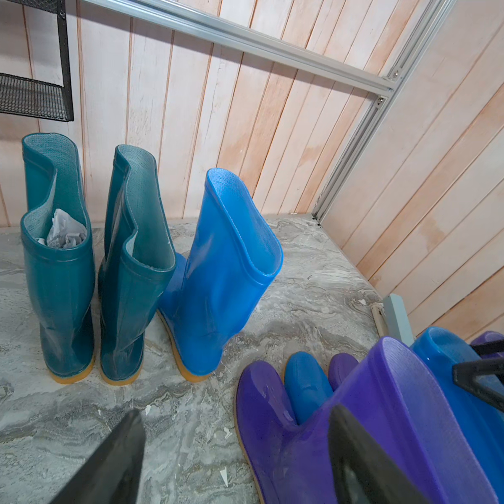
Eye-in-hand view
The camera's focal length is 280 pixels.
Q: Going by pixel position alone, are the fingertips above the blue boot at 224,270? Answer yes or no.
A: No.
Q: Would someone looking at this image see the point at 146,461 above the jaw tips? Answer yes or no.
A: No.
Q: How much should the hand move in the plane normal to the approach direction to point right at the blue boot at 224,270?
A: Left: 0.5 inches, then down: 2.4 inches.
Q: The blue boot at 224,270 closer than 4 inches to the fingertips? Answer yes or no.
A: No.
